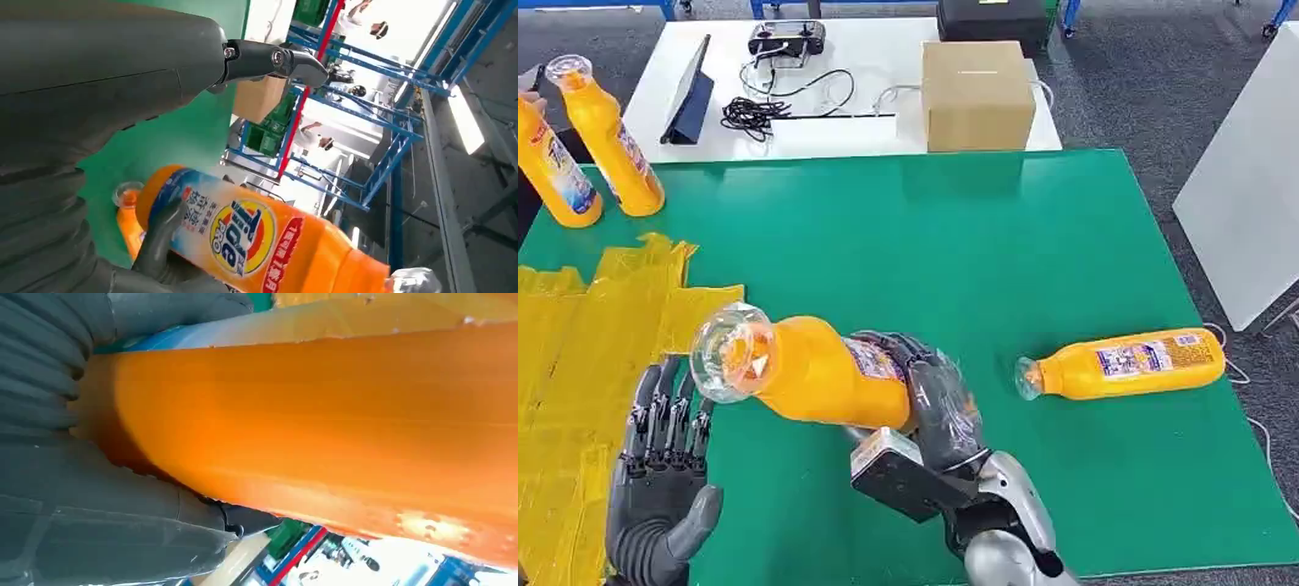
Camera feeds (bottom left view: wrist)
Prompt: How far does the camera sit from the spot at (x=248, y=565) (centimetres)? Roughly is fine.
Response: 88 cm

